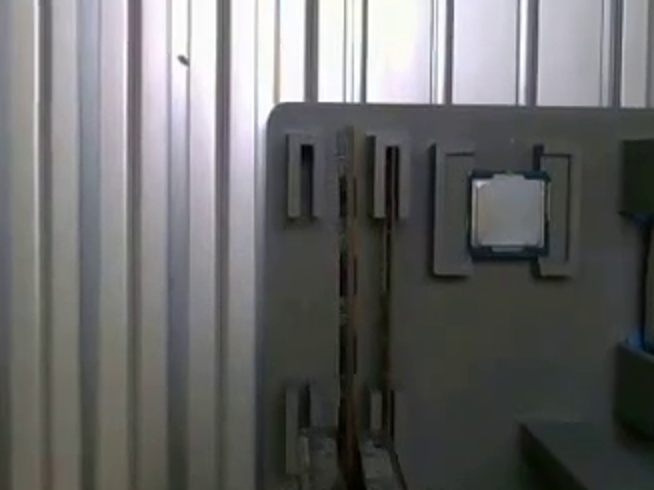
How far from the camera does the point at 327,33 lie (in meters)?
0.35

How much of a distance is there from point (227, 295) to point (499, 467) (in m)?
0.15

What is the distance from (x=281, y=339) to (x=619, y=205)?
6.42 inches

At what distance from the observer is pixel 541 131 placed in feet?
1.16

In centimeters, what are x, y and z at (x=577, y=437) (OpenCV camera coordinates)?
(10.8, 8.3, 35.3)

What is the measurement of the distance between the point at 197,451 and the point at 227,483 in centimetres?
2.0

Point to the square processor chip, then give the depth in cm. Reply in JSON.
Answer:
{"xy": [509, 213], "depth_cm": 34.6}

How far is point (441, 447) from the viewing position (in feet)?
1.20

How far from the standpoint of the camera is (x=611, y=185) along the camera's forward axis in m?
0.36

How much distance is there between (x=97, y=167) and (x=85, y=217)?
0.075 feet

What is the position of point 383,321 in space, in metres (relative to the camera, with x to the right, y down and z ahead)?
(0.024, 0.033, 0.354)

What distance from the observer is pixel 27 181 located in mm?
344

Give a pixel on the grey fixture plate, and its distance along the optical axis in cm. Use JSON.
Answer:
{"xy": [449, 381], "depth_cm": 36.2}

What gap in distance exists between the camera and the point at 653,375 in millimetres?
337

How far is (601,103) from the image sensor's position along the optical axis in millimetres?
362

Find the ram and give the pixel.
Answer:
(349, 299)

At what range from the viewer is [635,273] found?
36.4cm
